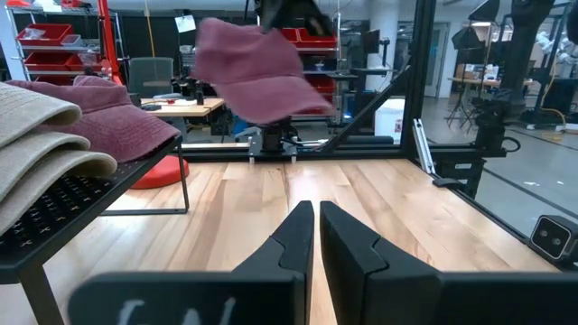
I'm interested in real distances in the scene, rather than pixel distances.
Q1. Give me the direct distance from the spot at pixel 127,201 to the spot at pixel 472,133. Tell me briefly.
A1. About 0.934 m, straight-line.

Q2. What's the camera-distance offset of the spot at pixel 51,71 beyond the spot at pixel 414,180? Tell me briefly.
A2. 2.972 m farther.

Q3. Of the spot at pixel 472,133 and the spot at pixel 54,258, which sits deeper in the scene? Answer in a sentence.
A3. The spot at pixel 472,133 is further.

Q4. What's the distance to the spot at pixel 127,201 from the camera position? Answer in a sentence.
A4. It's 0.545 m away.

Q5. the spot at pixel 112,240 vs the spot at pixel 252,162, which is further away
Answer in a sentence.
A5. The spot at pixel 252,162 lies farther out.

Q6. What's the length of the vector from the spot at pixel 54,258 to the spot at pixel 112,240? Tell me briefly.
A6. Just about 0.068 m.

